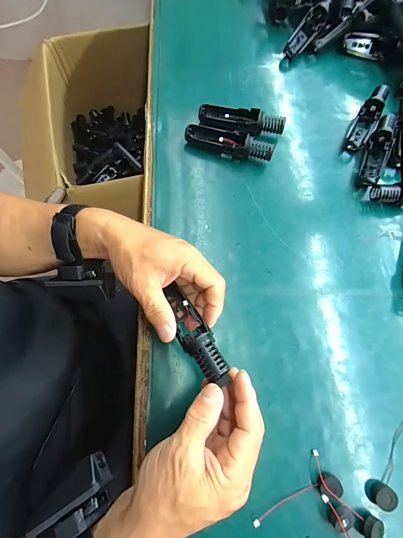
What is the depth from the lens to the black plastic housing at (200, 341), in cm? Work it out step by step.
Edge pixels: (163, 290), (228, 382)
True size across the line of sight ≈ 11.2 cm
Size in the image = √((228 - 163)² + (382 - 290)²) = 113 px
Focal length ≈ 280 px
Depth = focal length · true size / size in the image = 280 · 11.2 / 113 = 27.8 cm
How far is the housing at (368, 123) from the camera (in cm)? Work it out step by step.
Edge pixels: (387, 85), (346, 153)
True size across the line of sight ≈ 11.8 cm
Size in the image = √((387 - 346)² + (153 - 85)²) = 79 px
Depth = focal length · true size / size in the image = 280 · 11.8 / 79 = 41.8 cm
